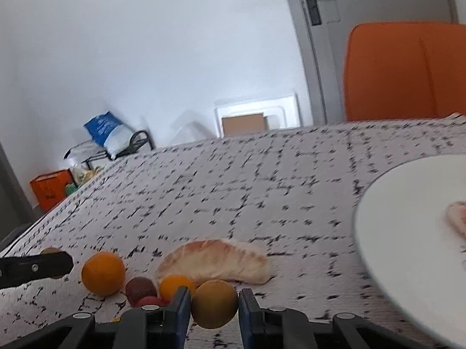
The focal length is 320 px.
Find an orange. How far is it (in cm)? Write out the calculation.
Pixel: (102, 274)
Endpoints: (90, 257), (118, 291)
Size in pixels = sqrt((118 - 90)^2 + (291 - 257)^2) = 44 px
Real size ≈ 3.5 cm
Depth = focal length * real size / size in pixels = 320 * 3.5 / 44 = 25.5 cm
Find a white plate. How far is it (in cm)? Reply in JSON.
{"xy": [452, 289], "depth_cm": 15.2}
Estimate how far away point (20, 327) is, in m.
0.23
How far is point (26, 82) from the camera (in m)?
1.91
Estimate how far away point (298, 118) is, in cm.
157.8
